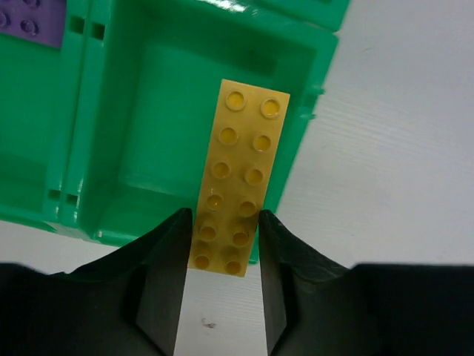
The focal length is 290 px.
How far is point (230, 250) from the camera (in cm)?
14.6
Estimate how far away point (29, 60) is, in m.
0.202
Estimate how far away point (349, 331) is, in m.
0.037
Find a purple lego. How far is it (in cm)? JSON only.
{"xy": [33, 20], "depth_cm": 17.7}
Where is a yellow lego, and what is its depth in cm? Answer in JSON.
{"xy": [250, 113], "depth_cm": 12.8}
